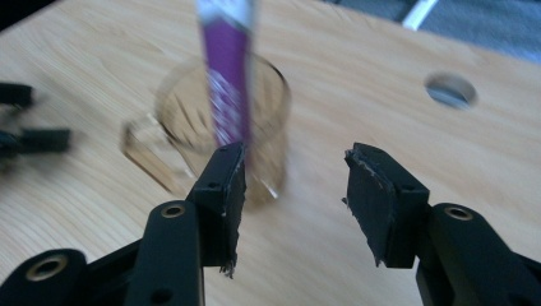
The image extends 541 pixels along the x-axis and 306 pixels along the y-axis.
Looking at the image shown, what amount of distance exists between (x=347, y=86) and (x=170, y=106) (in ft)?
0.646

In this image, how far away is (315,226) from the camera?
0.219 meters

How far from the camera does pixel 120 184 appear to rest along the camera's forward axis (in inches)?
9.75

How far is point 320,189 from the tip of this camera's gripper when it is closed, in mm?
130

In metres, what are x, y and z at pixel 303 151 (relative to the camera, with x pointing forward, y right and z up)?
(0.256, 0.031, 0.002)

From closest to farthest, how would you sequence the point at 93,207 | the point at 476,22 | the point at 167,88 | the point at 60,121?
the point at 167,88 → the point at 93,207 → the point at 60,121 → the point at 476,22

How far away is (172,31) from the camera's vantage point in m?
0.370

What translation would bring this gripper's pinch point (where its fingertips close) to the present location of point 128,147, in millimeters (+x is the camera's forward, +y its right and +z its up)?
(55, -95, 12)

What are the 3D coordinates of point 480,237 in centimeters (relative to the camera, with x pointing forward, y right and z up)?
(6.0, 4.6, -1.9)

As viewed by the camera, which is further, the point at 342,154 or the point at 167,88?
the point at 342,154

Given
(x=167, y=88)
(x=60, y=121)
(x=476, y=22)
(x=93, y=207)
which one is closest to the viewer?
(x=167, y=88)

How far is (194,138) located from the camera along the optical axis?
0.214 m

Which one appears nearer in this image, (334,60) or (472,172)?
(472,172)

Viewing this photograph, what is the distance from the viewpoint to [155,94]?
1.005 ft

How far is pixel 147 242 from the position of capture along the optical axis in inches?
2.37

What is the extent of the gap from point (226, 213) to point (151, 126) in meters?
0.123

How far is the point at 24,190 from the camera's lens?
0.249 meters

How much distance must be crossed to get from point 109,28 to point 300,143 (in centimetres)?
32.3

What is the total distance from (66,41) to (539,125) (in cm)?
55.3

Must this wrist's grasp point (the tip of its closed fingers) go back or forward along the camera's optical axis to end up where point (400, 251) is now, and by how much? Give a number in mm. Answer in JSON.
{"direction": "back", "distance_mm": 34}

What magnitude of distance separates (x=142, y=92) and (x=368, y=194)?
29.4cm

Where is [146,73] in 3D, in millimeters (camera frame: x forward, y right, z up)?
(326, -146, 95)

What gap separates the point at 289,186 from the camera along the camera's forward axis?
238 mm

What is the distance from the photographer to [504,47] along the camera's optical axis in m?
1.187

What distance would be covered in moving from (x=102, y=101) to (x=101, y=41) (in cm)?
11.5

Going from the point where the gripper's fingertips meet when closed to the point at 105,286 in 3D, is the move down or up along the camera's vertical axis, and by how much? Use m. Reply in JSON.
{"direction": "down", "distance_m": 0.022}

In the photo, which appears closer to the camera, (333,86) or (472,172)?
(472,172)
